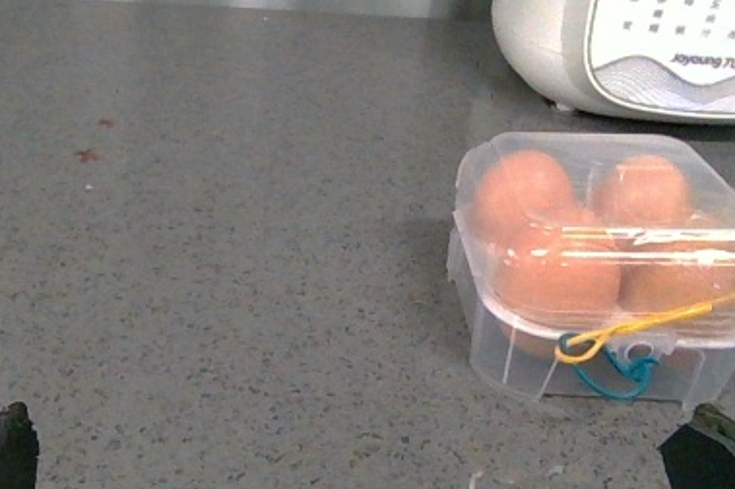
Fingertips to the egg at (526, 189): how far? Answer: 20.4 centimeters
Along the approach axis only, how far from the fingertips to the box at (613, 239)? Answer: 14.9 centimeters
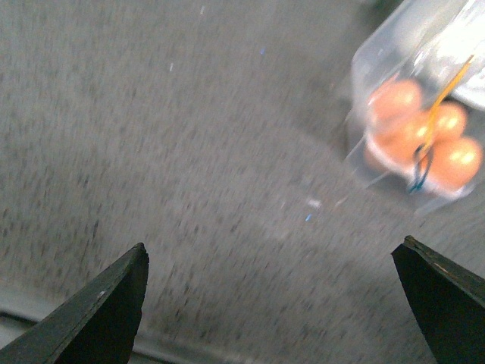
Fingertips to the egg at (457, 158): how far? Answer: 19.3 centimeters
